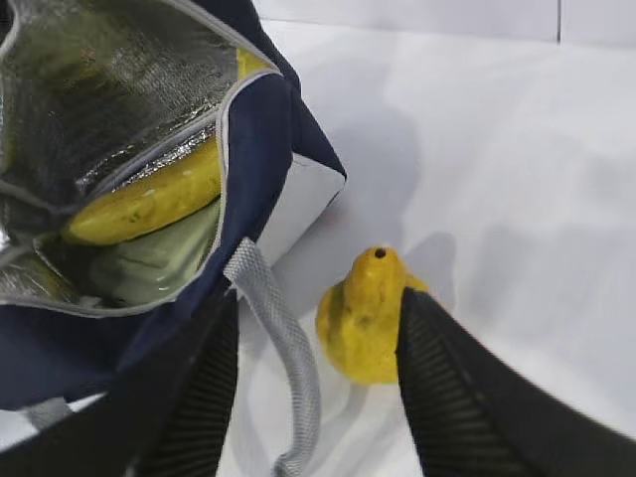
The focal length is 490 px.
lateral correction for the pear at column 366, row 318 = right
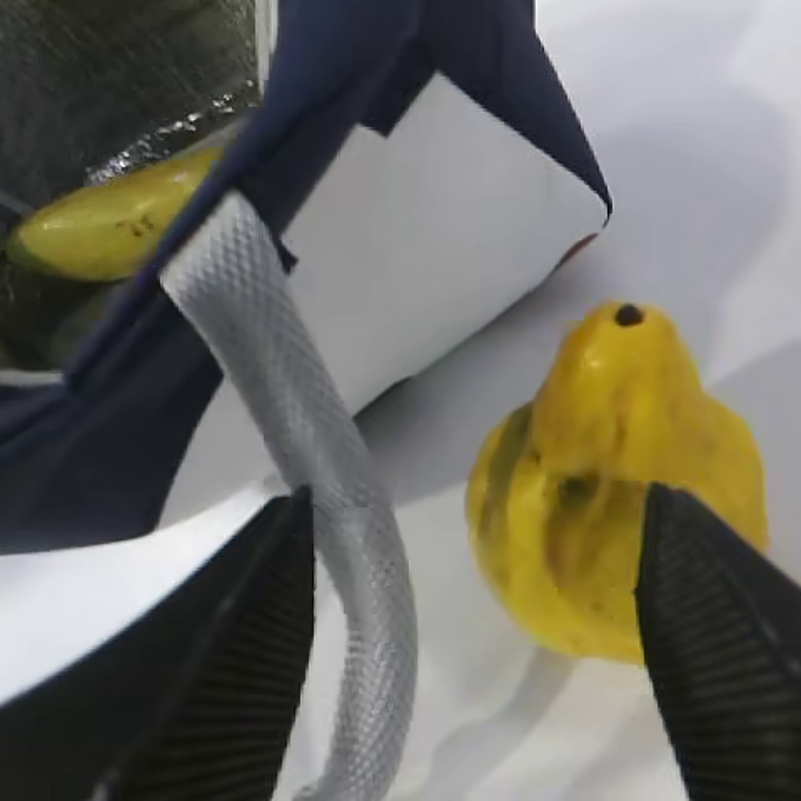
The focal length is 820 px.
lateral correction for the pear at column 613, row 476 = right
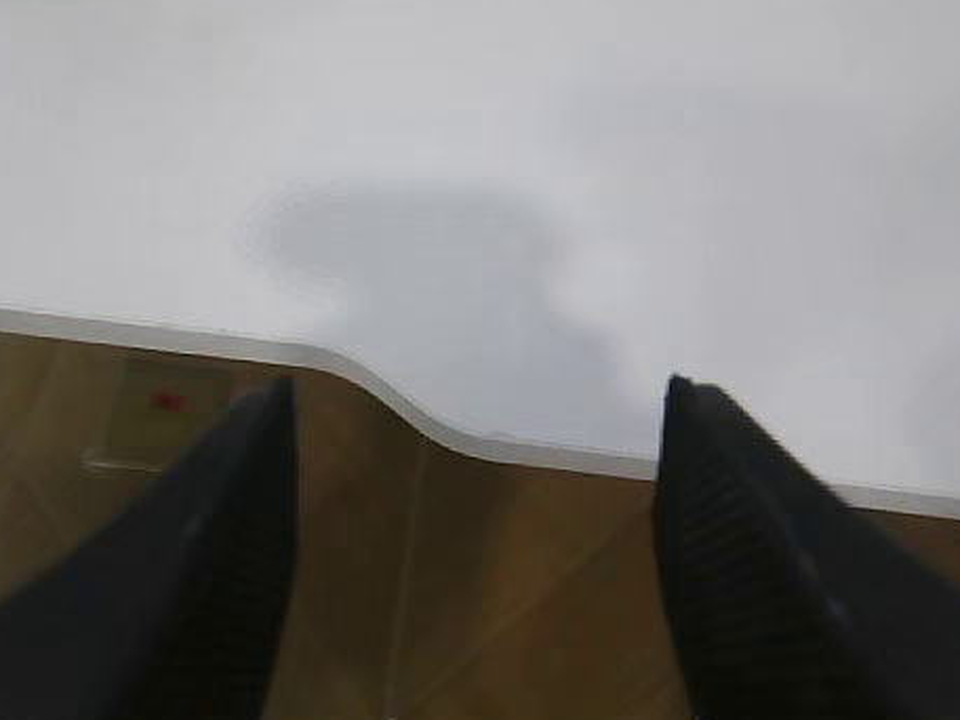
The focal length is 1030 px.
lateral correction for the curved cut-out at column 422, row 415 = left
